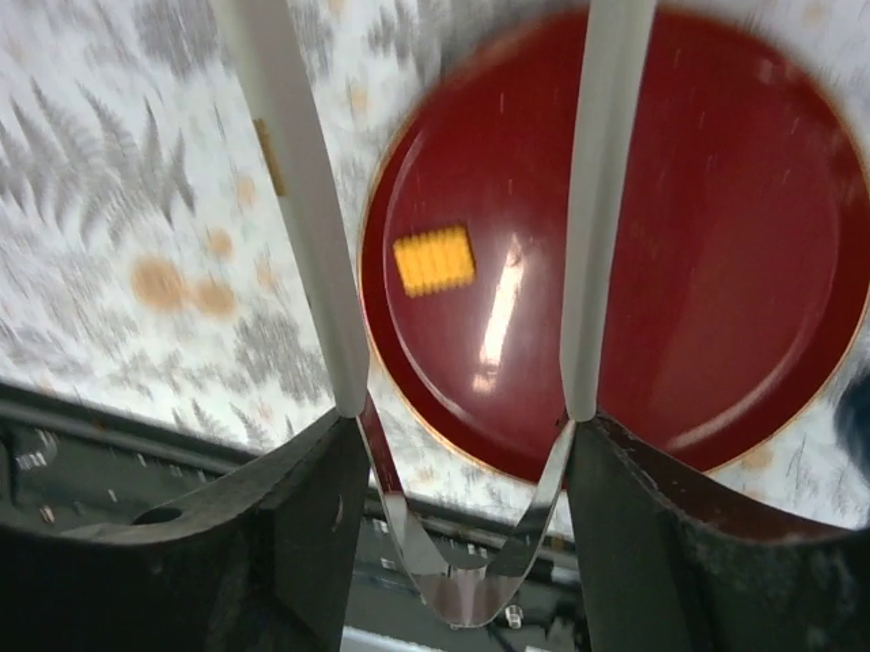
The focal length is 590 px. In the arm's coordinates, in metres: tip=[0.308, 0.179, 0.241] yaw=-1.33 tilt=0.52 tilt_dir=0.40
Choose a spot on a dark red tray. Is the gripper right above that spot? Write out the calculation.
Dark red tray: at (745, 245)
Spot straight below the gripper: (504, 230)
Error right in the picture ≈ 0.147 m
Error up in the picture ≈ -0.007 m
Picture right, in the arm's axes = (cos(yaw), sin(yaw)) = (cos(-1.33), sin(-1.33)) = (0.238, -0.971)
Picture up, in the arm's axes = (-sin(yaw), cos(yaw)) = (0.971, 0.238)
Move = error right · picture right + error up · picture up = 0.147 · (0.238, -0.971) + (-0.007) · (0.971, 0.238) = (0.028, -0.144) m
Target = tip + move = (0.308, 0.179) + (0.028, -0.144) = (0.336, 0.035) m
Length of the move = √(0.028² + (-0.144)²) = 0.147 m
Lined up (within 0.02 m)? 0.147 ≥ 0.02, so no
